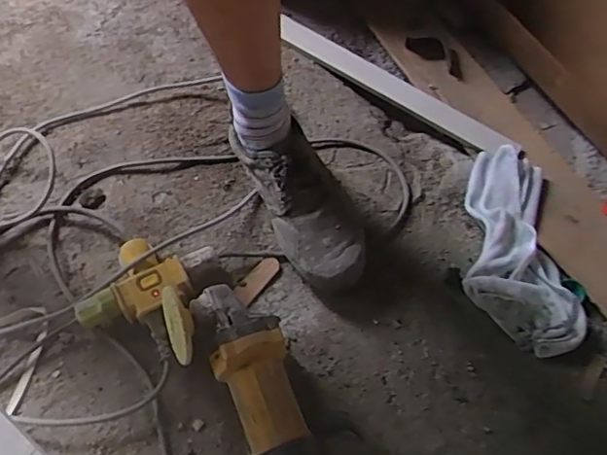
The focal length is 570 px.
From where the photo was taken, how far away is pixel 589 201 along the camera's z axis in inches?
27.27

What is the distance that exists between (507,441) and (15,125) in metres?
0.709

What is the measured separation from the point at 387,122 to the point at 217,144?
239mm

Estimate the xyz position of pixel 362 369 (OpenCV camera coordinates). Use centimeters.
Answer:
(6.2, 15.1, 60.2)

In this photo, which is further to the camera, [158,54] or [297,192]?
[158,54]

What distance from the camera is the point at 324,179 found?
64.6 cm

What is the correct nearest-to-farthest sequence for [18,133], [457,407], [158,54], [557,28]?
[457,407] < [557,28] < [18,133] < [158,54]

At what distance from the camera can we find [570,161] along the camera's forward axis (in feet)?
2.508

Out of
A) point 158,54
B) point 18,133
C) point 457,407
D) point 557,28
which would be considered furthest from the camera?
point 158,54

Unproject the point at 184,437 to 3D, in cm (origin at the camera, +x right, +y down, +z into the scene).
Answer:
(-12.0, 21.1, 57.3)

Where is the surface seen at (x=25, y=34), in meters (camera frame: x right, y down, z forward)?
(-0.408, -0.284, 0.836)

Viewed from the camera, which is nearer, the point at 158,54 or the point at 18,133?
the point at 18,133

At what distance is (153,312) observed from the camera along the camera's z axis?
60.3 centimetres

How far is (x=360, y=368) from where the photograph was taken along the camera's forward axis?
60.2 centimetres

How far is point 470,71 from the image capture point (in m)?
0.794

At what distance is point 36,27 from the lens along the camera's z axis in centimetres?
84.4

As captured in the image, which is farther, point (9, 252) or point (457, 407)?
point (9, 252)

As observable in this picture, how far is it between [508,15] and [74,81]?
0.608 metres

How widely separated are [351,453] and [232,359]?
15.3cm

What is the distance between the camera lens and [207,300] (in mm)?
573

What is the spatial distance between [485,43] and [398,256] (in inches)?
14.59

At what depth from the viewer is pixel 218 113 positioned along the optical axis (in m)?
0.760

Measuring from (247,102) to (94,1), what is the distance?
0.424 meters
